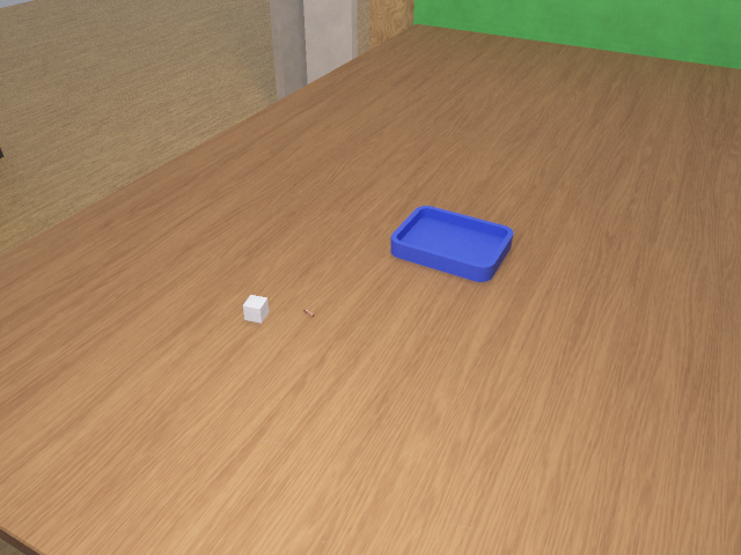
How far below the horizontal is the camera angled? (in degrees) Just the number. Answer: 36
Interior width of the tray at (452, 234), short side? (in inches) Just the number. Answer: 4.3
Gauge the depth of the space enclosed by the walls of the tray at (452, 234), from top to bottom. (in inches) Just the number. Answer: 0.7
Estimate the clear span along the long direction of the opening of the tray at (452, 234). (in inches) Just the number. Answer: 5.7
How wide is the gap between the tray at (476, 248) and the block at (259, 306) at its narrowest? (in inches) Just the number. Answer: 8.5
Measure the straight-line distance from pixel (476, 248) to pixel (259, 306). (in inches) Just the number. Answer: 13.5
